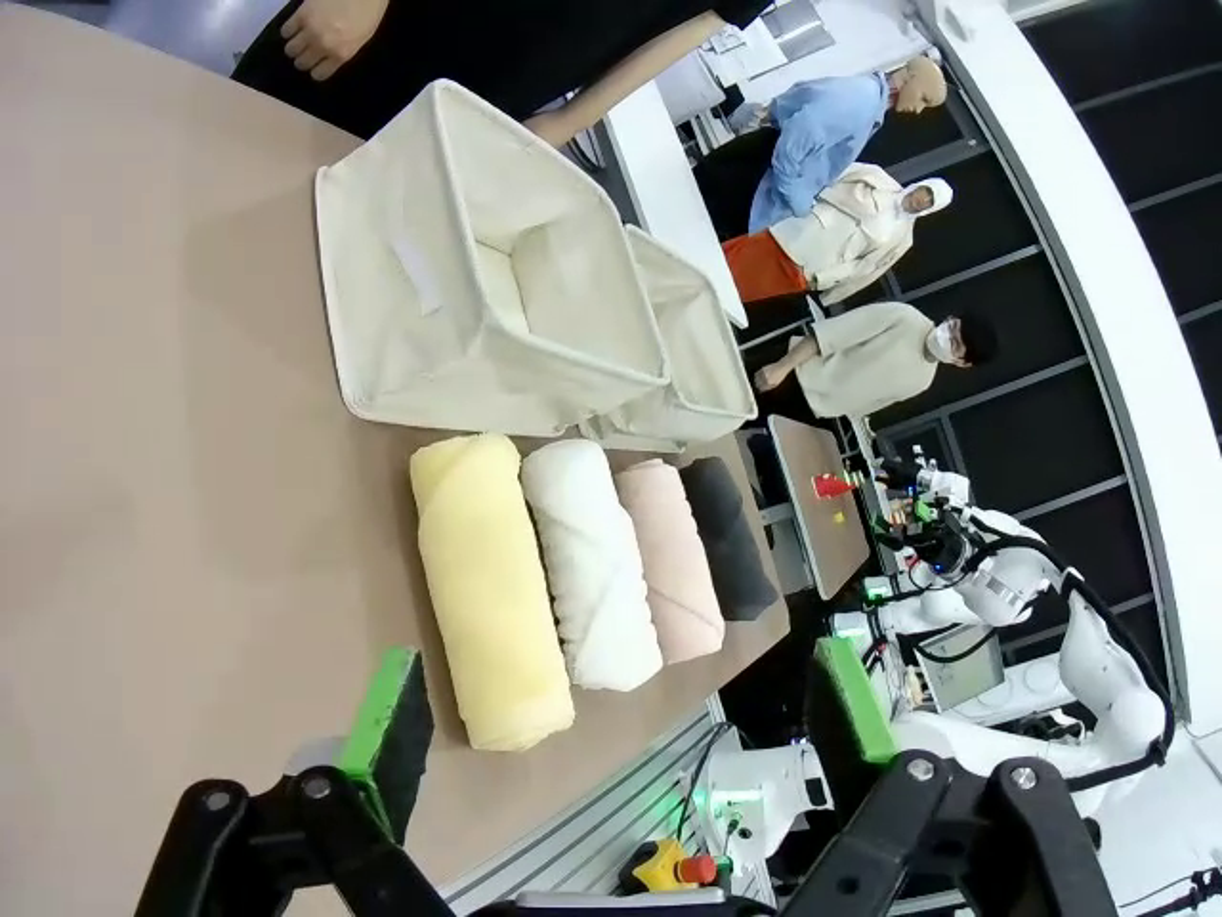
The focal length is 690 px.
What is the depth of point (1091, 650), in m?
0.843
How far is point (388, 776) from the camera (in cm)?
10.6
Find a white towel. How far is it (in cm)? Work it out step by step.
Location: (592, 558)
Edge pixels: (561, 441), (623, 689)
Apparent span = √((623 - 561)² + (689 - 441)²) = 256 px
Physical span ≈ 21.0 cm
Distance from the camera = focal length · physical span / apparent span = 690 · 21.0 / 256 = 56.6 cm
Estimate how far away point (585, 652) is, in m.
0.537
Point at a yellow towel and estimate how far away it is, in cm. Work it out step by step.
Location: (478, 535)
Edge pixels: (455, 438), (524, 749)
Apparent span = √((524 - 455)² + (749 - 438)²) = 319 px
Physical span ≈ 21.2 cm
Distance from the camera = focal length · physical span / apparent span = 690 · 21.2 / 319 = 45.9 cm
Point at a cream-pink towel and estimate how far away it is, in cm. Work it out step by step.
Location: (690, 621)
Edge pixels: (645, 463), (698, 657)
Apparent span = √((698 - 645)² + (657 - 463)²) = 201 px
Physical span ≈ 20.8 cm
Distance from the camera = focal length · physical span / apparent span = 690 · 20.8 / 201 = 71.4 cm
